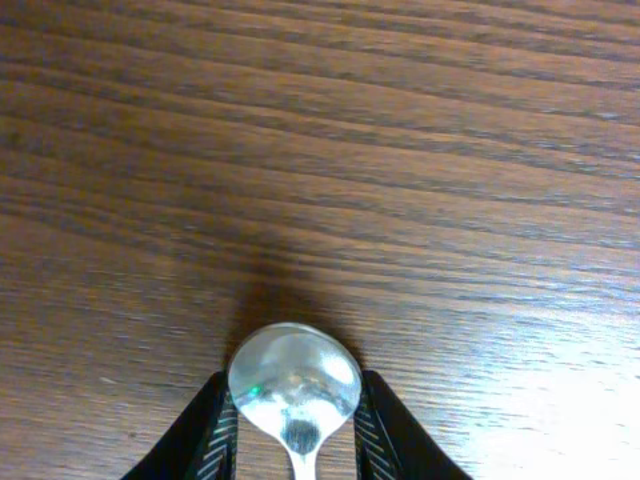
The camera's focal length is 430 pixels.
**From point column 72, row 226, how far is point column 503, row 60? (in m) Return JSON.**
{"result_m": 0.092}

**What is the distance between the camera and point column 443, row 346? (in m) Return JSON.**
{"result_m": 0.097}

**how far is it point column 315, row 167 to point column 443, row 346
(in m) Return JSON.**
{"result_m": 0.048}

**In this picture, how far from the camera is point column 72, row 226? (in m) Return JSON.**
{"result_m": 0.087}

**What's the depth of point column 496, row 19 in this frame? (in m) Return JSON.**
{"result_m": 0.082}

